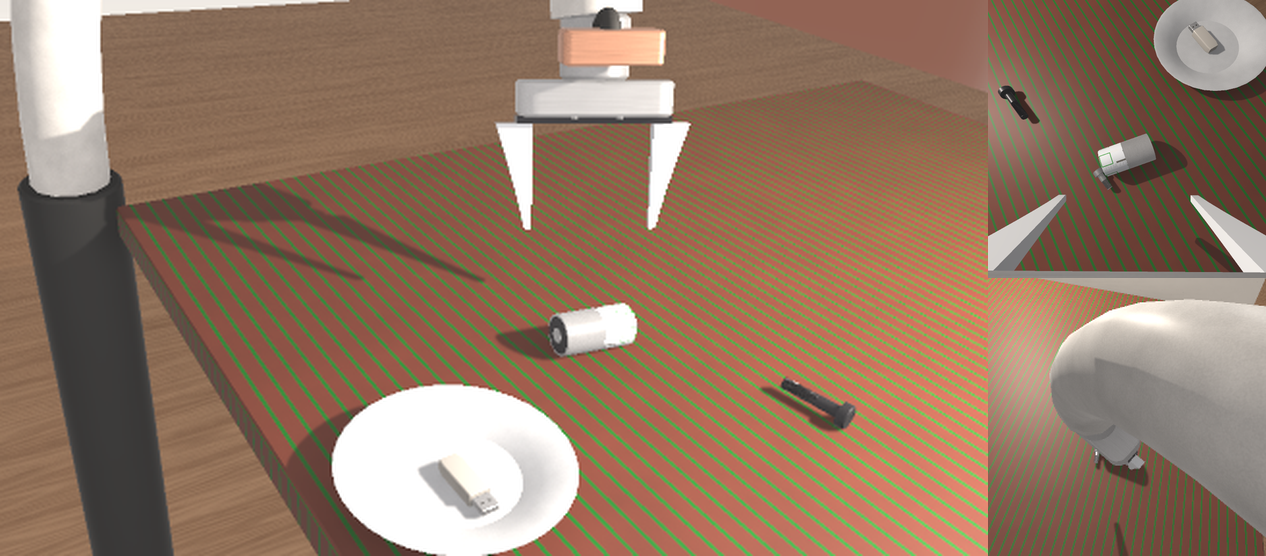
The scene depth at the battery at pixel x=1126, y=155 is 18.6 centimeters.
The Euclidean distance from the battery at pixel x=1126, y=155 to the plug at pixel x=1203, y=37 measures 19.3 centimeters.
The depth of the surface at x=1009, y=207 is 21.5 centimeters.
The z-distance from the camera to the plug at pixel x=1203, y=37 is 23.0 centimeters.
The plate at pixel x=1230, y=35 is at a depth of 23.9 centimeters.
